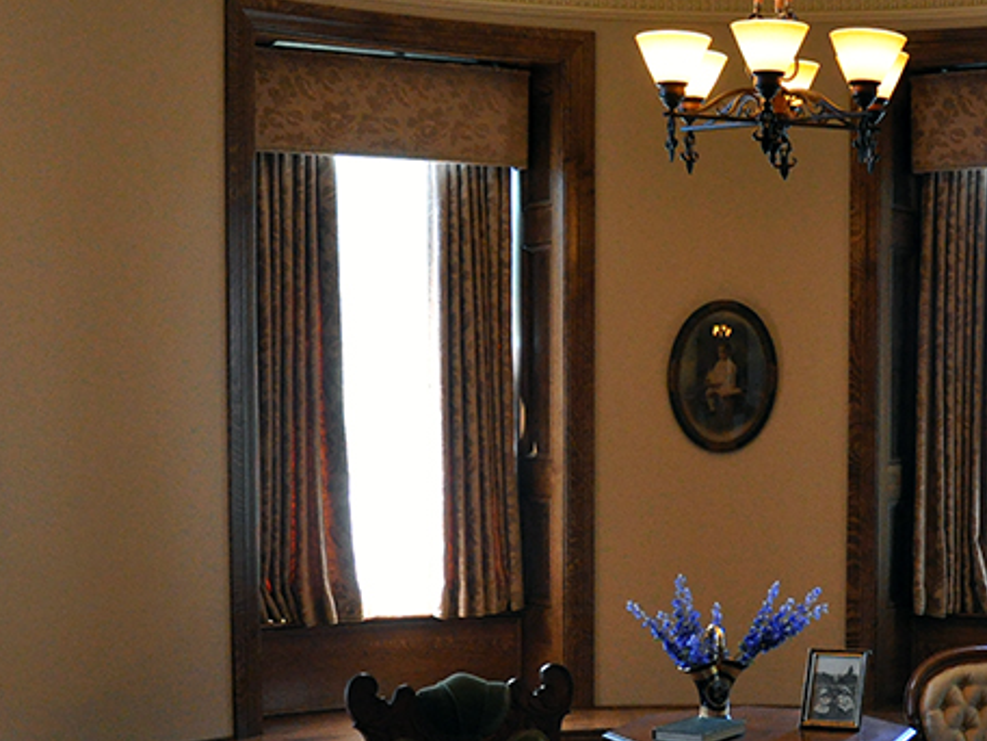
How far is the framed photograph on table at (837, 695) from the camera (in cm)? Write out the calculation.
Edges: (833, 649), (833, 730)
True size ~ 24.0 cm
Size in the image = 730 - 649 = 81 px
Focal length ~ 1720 px
Distance = focal length * true size / size in the image = 1720 * 24.0 / 81 = 509.6 cm
